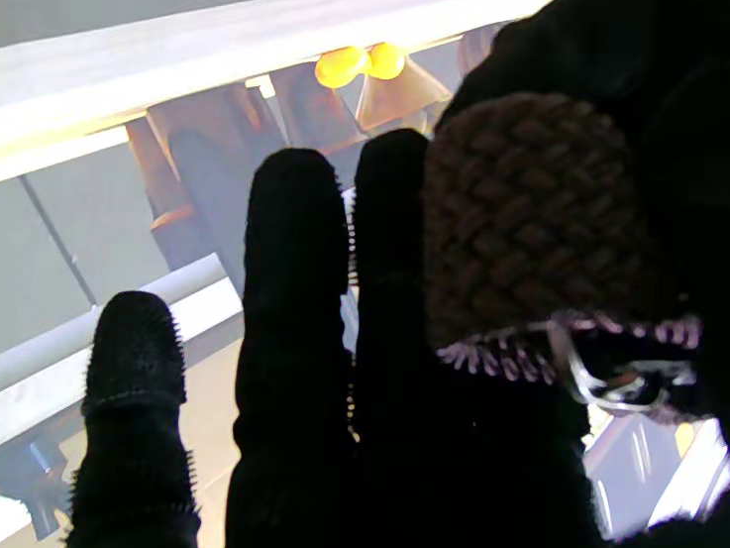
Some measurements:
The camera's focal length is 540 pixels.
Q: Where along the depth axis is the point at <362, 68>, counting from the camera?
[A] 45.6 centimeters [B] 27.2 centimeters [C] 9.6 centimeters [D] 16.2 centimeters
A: [A] 45.6 centimeters
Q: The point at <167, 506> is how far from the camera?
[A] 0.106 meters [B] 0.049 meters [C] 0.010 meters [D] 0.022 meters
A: [A] 0.106 meters
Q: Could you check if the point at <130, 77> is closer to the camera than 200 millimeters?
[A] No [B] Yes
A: [A] No
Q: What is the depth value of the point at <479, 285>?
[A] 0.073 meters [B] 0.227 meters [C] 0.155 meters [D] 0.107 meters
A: [A] 0.073 meters
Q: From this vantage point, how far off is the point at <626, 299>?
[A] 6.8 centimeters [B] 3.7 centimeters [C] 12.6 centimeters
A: [A] 6.8 centimeters
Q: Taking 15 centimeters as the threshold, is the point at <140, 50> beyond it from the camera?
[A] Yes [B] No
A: [A] Yes
